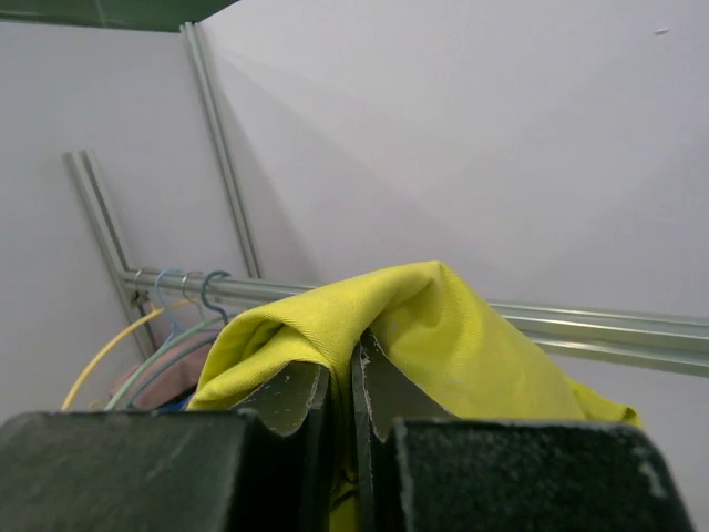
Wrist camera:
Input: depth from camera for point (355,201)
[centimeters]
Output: 83.9 centimeters
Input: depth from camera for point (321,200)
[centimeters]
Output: 88.9 centimeters
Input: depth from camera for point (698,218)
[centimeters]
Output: 53.0 centimeters
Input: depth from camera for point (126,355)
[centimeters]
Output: 84.4 centimeters
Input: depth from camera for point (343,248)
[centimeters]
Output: 89.8 centimeters
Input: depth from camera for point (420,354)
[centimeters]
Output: 13.5 centimeters
